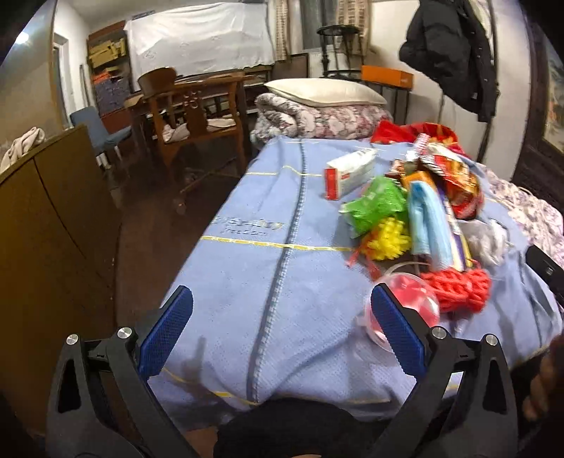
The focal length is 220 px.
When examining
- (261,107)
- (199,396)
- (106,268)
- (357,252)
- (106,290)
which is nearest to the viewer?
(199,396)

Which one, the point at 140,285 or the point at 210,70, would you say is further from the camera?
the point at 210,70

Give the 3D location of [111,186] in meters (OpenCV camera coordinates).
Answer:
(-1.675, -0.380, 1.606)

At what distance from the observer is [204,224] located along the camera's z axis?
3.492ft

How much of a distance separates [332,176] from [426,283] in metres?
0.170

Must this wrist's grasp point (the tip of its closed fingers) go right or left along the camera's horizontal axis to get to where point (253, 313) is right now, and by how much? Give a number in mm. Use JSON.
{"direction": "left", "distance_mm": 22}

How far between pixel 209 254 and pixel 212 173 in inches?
45.60

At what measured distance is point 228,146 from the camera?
192.1 centimetres

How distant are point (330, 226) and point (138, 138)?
157.4 cm

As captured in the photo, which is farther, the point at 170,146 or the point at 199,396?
the point at 170,146

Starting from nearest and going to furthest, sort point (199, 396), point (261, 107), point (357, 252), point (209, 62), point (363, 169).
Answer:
point (199, 396) → point (357, 252) → point (363, 169) → point (261, 107) → point (209, 62)

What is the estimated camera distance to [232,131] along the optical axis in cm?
96.1

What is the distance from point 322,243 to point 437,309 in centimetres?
13.0

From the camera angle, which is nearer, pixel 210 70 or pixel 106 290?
pixel 106 290

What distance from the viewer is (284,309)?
6.37 inches

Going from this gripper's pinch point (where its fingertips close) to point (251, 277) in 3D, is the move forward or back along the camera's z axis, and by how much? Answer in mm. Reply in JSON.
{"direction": "forward", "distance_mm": 57}

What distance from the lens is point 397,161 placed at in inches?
12.27

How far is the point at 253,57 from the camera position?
2372 mm

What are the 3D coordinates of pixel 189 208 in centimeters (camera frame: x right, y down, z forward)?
(-54.1, -9.9, 117.5)

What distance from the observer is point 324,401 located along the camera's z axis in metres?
0.108

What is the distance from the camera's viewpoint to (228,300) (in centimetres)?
17.0

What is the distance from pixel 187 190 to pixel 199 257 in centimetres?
106.0

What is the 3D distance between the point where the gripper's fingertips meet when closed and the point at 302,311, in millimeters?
46

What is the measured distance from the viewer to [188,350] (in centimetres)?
13.3

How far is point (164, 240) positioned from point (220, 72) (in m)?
1.217

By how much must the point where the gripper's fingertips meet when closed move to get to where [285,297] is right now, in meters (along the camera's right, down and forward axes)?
(0.002, 0.024, 0.040)

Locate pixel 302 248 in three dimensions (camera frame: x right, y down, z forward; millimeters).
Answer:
(20, 23, 212)
